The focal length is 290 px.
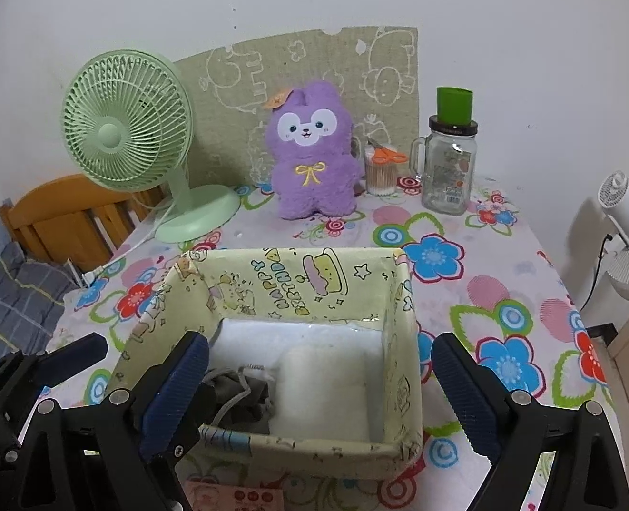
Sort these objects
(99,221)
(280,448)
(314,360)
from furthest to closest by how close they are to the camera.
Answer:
(99,221) > (314,360) > (280,448)

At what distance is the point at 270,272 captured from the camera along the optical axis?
24.6 centimetres

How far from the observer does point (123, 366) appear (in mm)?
164

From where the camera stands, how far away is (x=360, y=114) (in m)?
0.469

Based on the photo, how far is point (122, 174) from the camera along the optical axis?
336 mm

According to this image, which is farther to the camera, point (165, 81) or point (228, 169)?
point (228, 169)

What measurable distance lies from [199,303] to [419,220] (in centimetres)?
31.9

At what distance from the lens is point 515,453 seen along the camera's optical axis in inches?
1.75

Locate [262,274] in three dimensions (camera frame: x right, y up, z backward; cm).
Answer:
(-4.4, -1.6, -24.7)

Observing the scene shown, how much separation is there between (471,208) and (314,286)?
32.4cm

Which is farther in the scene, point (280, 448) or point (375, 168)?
point (375, 168)

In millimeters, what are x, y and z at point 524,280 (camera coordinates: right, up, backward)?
(259, -30, -293)

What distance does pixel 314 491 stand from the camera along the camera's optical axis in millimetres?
168

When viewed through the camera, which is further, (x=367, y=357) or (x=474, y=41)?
(x=474, y=41)

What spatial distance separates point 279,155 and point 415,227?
0.751 ft

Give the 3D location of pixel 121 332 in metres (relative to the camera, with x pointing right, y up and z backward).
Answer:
(-0.250, -0.100, -0.311)

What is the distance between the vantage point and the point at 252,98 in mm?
468

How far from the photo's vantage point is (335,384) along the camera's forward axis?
203mm

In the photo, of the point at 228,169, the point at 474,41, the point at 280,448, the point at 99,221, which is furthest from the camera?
the point at 99,221

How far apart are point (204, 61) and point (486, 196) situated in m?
0.561

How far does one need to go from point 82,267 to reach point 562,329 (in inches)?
48.18

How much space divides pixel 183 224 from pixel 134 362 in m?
0.322

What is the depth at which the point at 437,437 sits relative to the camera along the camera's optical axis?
0.186 metres
